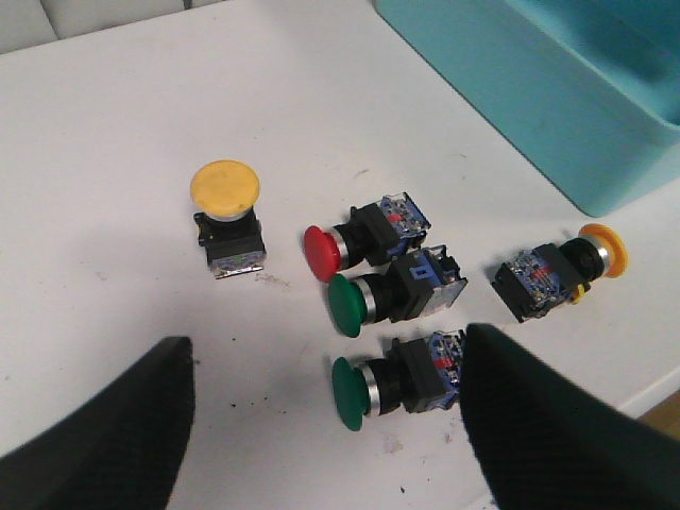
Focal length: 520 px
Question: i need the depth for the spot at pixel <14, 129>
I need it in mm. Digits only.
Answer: 377

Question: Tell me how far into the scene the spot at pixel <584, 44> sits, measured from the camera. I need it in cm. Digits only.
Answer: 48

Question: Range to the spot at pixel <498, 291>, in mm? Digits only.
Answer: 340

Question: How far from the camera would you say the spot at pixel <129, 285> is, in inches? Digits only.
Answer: 12

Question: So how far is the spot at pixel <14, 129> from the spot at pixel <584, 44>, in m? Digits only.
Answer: 0.48

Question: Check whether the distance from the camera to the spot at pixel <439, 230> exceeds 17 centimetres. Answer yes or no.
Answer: yes

